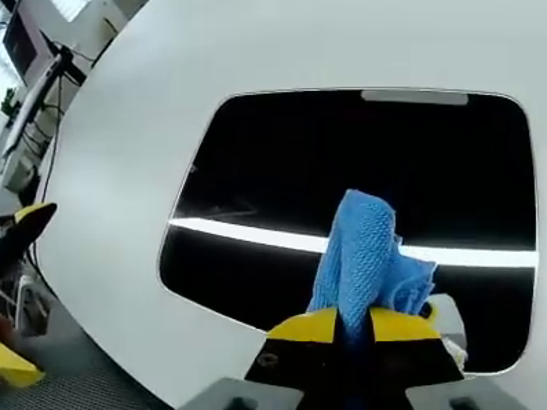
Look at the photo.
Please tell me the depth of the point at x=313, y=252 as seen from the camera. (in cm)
15.0 centimetres.
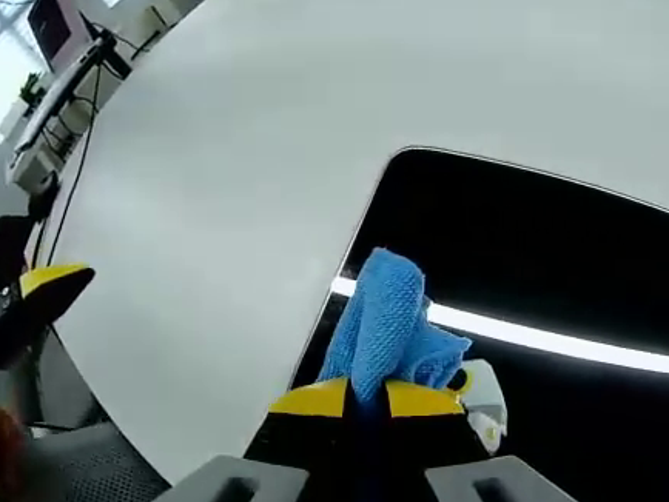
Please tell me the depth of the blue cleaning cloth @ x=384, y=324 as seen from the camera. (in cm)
10.9 centimetres.
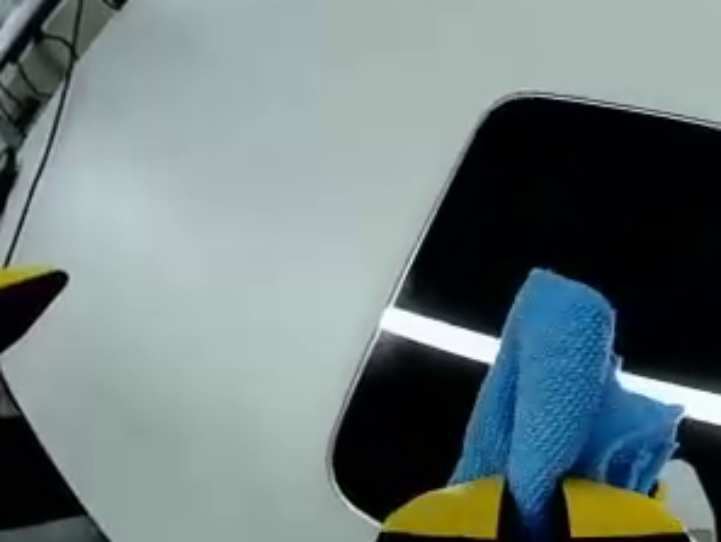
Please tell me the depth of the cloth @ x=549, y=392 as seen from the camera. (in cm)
10.3 centimetres.
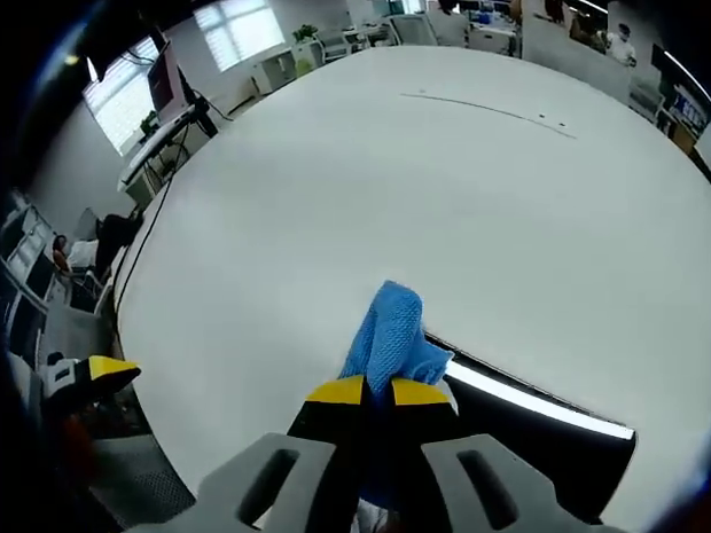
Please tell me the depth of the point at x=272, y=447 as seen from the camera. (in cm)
5.2 centimetres.
